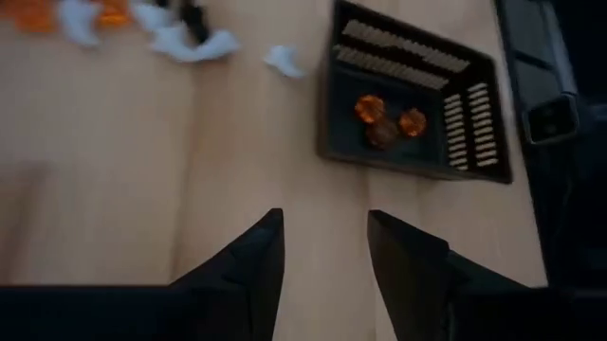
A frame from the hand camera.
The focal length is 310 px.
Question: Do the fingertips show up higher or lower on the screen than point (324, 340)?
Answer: Higher.

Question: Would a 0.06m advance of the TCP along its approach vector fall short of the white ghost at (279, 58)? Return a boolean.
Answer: True

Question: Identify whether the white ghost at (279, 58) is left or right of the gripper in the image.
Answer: Left.

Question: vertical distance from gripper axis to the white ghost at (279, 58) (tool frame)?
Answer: Up 0.058m.

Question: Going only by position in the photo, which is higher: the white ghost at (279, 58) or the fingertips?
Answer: The white ghost at (279, 58).

